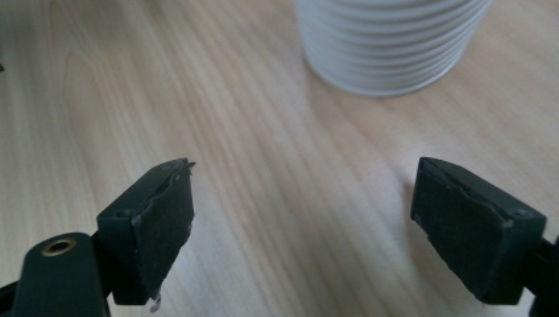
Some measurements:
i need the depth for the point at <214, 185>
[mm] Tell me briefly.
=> Measured from the camera, the point at <214, 185> is 127 millimeters away.
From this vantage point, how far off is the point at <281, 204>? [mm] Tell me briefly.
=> The distance between the lens and the point at <281, 204> is 118 millimeters.
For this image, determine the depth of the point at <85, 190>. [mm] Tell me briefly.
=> The range from the camera to the point at <85, 190> is 143 millimeters.
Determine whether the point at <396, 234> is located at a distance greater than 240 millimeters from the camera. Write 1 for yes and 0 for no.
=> 0
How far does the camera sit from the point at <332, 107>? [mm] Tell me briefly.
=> From where the picture was taken, the point at <332, 107> is about 126 millimeters away.
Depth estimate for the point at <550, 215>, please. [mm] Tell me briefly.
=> From where the picture was taken, the point at <550, 215> is about 95 millimeters away.
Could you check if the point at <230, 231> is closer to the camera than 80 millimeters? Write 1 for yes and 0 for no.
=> 0
